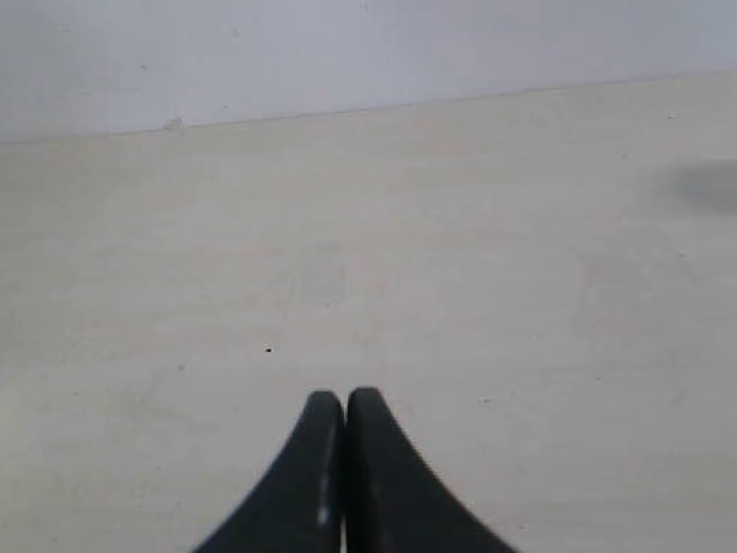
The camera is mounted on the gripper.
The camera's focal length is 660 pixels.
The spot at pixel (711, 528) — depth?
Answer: The camera's distance to the spot at pixel (711, 528) comes out to 29.5cm.
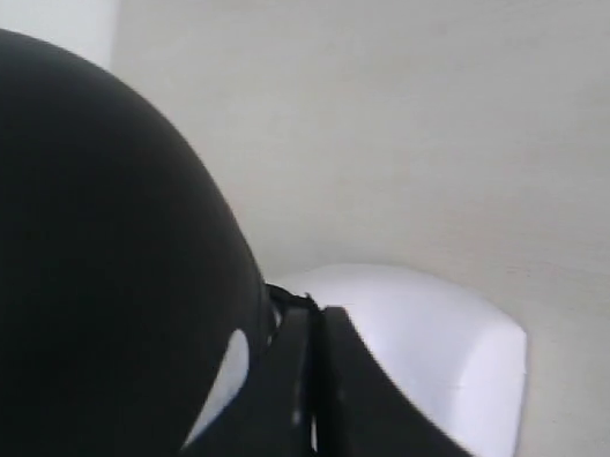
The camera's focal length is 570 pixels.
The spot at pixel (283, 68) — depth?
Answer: The camera's distance to the spot at pixel (283, 68) comes out to 61.0cm.
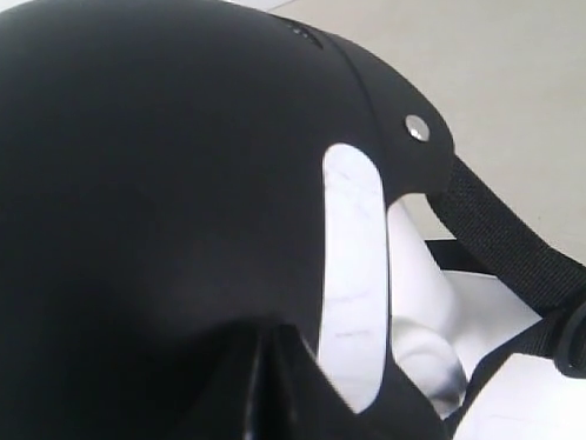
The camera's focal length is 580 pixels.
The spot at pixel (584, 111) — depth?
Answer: The camera's distance to the spot at pixel (584, 111) comes out to 46.9cm.
